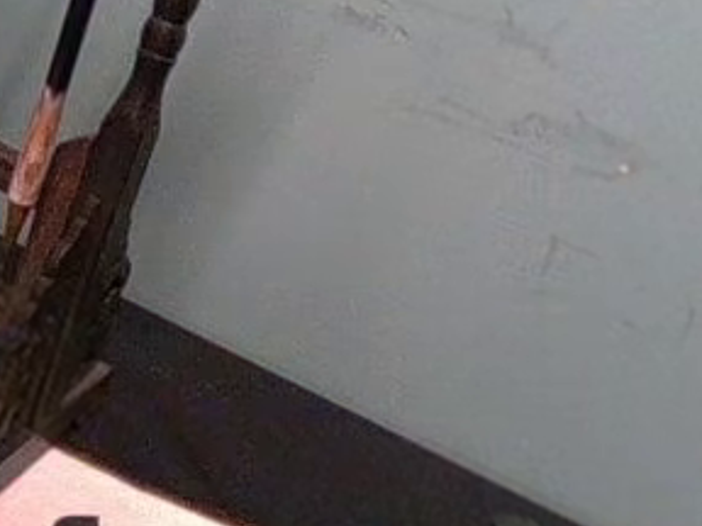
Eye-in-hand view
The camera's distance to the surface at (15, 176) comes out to 27.5 cm.
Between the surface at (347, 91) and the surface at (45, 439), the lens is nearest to the surface at (45, 439).
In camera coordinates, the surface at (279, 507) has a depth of 35.6 cm.
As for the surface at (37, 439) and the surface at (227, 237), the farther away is the surface at (227, 237).
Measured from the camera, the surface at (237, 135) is 40.6 cm away.
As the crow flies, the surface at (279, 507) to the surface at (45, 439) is 9.0 cm.
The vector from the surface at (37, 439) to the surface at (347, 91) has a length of 18.2 cm.
